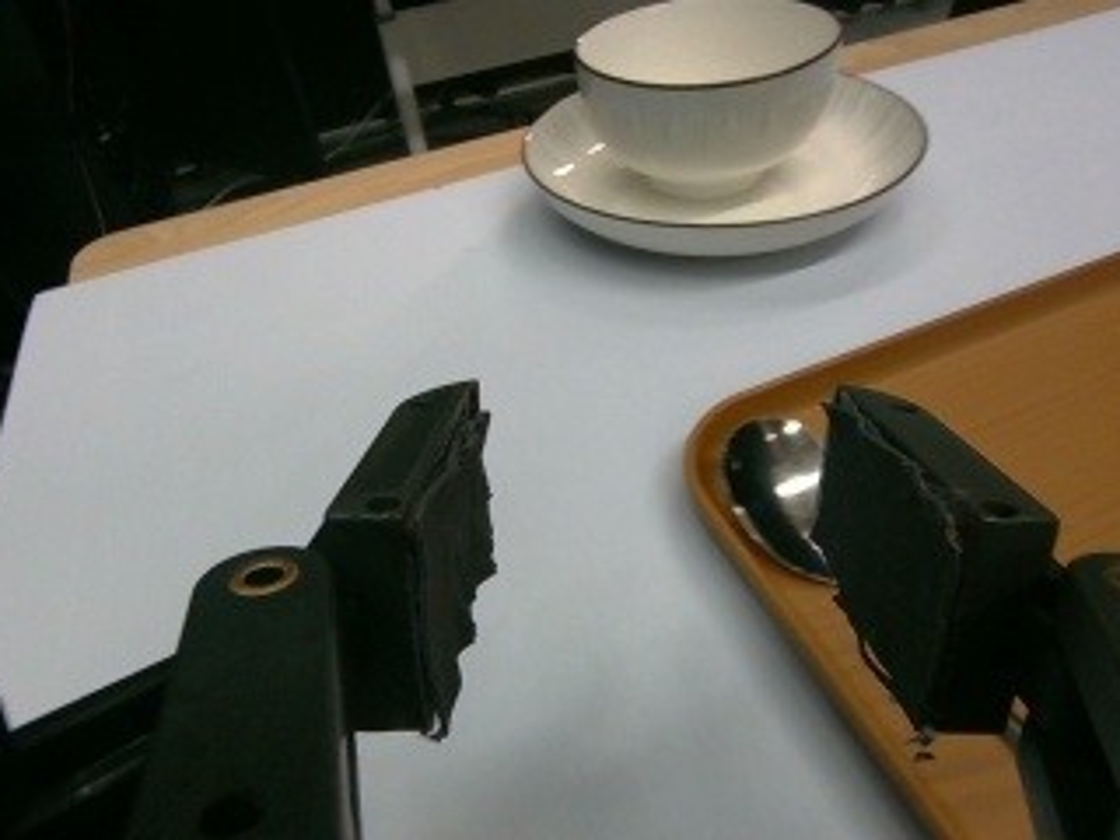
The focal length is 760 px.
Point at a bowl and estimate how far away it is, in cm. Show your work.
Position in the image: (684, 113)
Edges: (582, 99), (827, 99)
Size in pixels = 827 - 582 = 245 px
Actual size ≈ 10.1 cm
Distance = focal length · actual size / size in pixels = 760 · 10.1 / 245 = 31.3 cm
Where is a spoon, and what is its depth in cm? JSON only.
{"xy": [771, 456], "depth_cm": 22.1}
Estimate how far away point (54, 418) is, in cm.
29.3
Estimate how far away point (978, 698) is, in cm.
7.9
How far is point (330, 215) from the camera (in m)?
0.435
